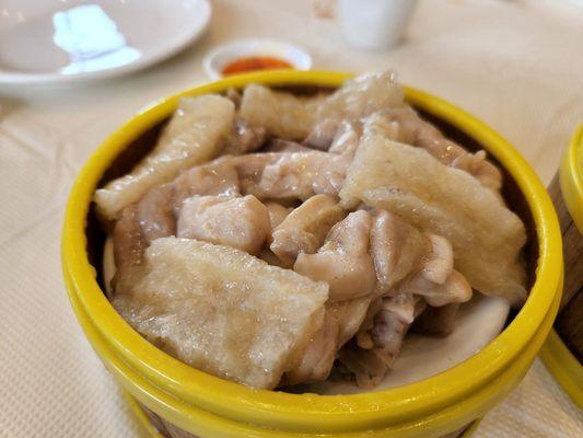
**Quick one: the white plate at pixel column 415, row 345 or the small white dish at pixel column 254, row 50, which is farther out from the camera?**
My answer is the small white dish.

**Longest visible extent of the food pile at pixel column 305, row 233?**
I'd guess 5.5 inches.

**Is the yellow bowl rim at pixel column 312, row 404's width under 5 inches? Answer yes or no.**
no

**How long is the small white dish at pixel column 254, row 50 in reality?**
Around 2.5 inches long.

